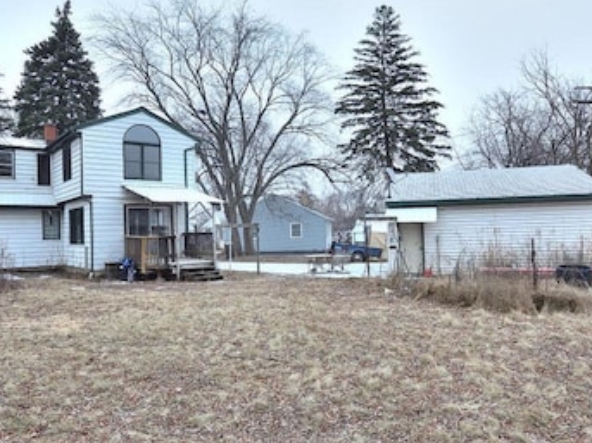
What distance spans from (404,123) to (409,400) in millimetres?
30129

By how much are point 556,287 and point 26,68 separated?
34883 millimetres

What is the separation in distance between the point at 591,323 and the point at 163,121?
46.5ft

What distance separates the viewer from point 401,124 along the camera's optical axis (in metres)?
33.3

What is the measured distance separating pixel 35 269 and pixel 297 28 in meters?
20.6

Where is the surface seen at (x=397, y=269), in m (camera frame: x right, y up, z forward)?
(2.27, -1.07, 12.11)

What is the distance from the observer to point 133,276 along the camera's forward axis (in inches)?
625

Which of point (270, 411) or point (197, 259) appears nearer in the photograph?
point (270, 411)

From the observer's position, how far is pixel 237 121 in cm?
3306

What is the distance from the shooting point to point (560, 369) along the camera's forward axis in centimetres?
561

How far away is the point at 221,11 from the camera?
3061 cm

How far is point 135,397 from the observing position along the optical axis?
191 inches

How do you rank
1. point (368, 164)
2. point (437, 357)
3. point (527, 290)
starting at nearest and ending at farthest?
point (437, 357), point (527, 290), point (368, 164)

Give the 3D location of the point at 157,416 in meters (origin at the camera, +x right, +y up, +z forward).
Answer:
(-1.12, -1.57, 4.39)

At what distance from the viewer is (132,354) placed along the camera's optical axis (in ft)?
20.8

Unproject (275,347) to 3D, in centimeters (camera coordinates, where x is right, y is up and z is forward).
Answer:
(-25, -152, 655)

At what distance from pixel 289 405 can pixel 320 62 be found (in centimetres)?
2961

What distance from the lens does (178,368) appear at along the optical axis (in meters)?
5.74

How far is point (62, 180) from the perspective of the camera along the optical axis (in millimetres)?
17947

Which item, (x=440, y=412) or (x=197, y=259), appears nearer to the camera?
(x=440, y=412)

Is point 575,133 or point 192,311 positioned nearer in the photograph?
point 192,311

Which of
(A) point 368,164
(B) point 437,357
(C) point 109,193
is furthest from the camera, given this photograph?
(A) point 368,164

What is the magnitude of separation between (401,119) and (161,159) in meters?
19.3
